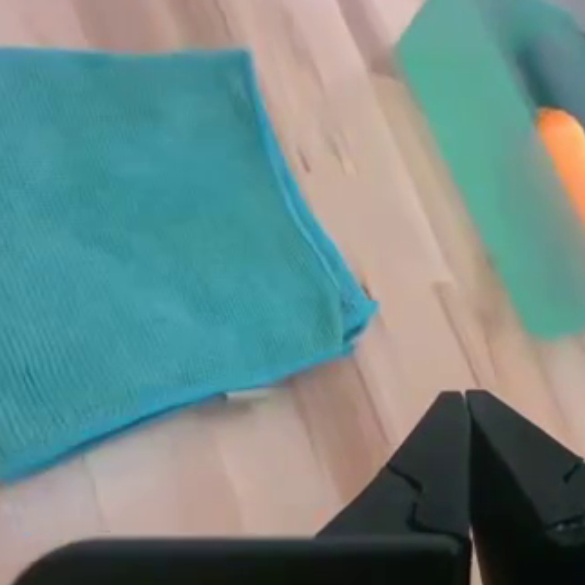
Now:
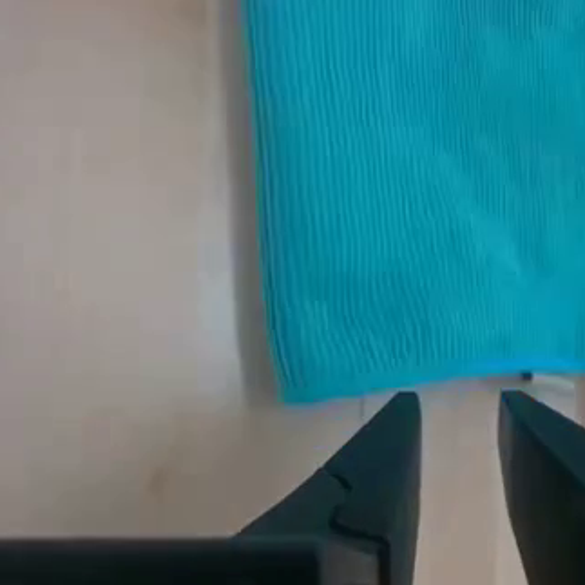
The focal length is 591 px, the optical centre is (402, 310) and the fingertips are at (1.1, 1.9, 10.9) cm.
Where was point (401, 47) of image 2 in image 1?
[31, 186]
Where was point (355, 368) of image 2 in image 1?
[49, 435]
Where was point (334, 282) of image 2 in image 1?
[14, 376]
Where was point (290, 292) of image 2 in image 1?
out of view
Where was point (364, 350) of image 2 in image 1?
[55, 419]
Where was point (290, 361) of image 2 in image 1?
out of view
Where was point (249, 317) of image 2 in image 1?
out of view
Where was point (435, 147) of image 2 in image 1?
[86, 250]
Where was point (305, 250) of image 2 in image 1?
out of view
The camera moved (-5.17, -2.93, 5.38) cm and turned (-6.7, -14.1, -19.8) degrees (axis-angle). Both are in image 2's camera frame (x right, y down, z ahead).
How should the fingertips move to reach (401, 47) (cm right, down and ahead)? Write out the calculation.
In image 1: (31, 186)
Lens distortion: small
With the camera's turn undone = (31, 186) rotated by (6.7, 14.1, 19.8) degrees = (265, 41)
Parallax in x = 265 - 401 = -136 px
Pixels from centre = 265 - 402 = -137 px
Depth = (focal length * move right - pixels from centre * move ahead) / parallax = (591 * (-5.17) - (-137) * 5.38) / (-136) = (-3055.47 - (-737.06)) / (-136) = -2318.41 / (-136) = 17.0 cm
Right of the camera = (x - centre x) * depth / focal length = (401 - 402) * 17.0 / 591 = 0.0 cm
Down from the camera = (y - centre y) * depth / focal length = (47 - 310) * 17.0 / 591 = -7.6 cm
Offset = (right, down, depth) - fingertips = (0.0, -7.6, 17.0) - (1.1, 1.9, 10.9) = (-1.1, -9.5, 6.1) cm
Between the fingers? no
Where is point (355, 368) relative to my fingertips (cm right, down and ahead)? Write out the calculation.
In image 1: (49, 435)
Lens distortion: small
With the camera's turn undone = (49, 435) rotated by (6.7, 14.1, 19.8) degrees = (216, 267)
Parallax in x = 216 - 355 = -139 px
Pixels from centre = 216 - 402 = -186 px
Depth = (focal length * move right - pixels from centre * move ahead) / parallax = (591 * (-5.17) - (-186) * 5.38) / (-139) = (-3055.47 - (-1000.68)) / (-139) = -2054.79 / (-139) = 14.8 cm
Right of the camera = (x - centre x) * depth / focal length = (355 - 402) * 14.8 / 591 = -1.2 cm
Down from the camera = (y - centre y) * depth / focal length = (368 - 310) * 14.8 / 591 = 1.5 cm
Offset = (right, down, depth) - fingertips = (-1.2, 1.5, 14.8) - (1.1, 1.9, 10.9) = (-2.3, -0.4, 3.9) cm
Between the fingers? no
